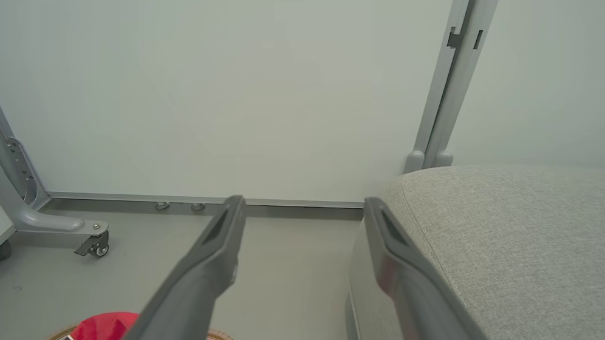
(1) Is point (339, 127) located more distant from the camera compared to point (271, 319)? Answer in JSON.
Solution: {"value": true}
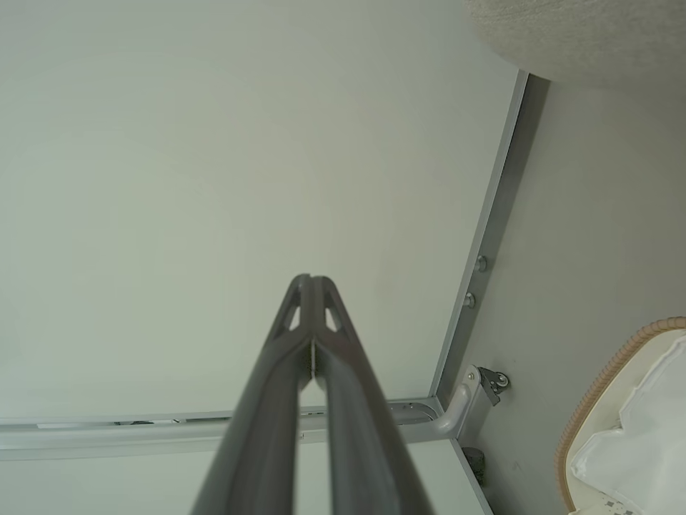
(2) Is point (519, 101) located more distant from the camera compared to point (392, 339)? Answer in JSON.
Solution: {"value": false}
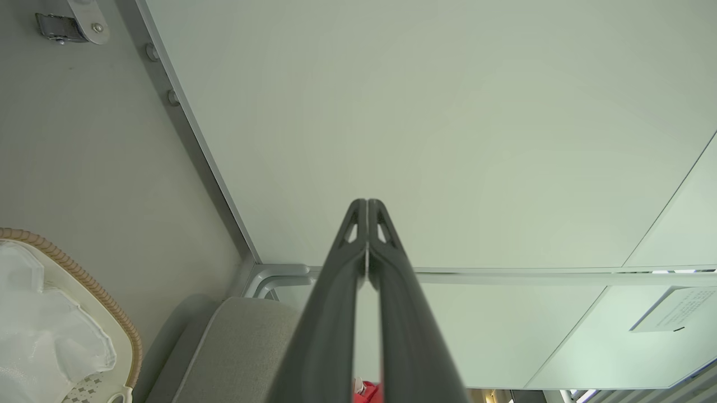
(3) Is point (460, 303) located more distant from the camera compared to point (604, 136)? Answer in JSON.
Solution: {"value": true}
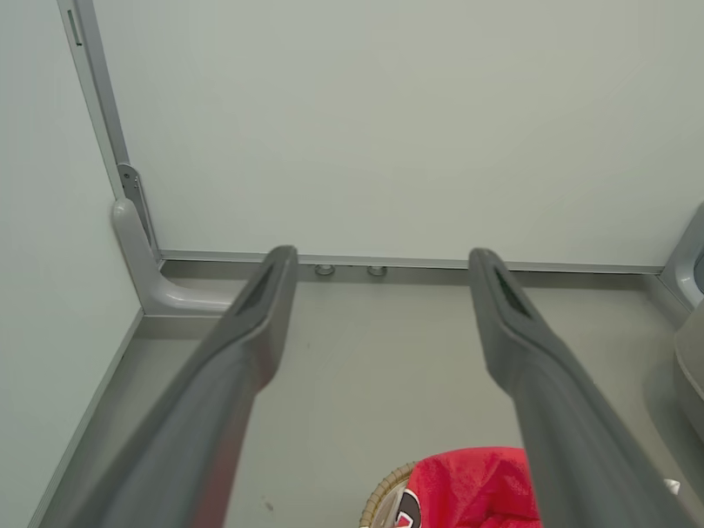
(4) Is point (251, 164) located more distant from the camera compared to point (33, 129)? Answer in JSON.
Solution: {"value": true}
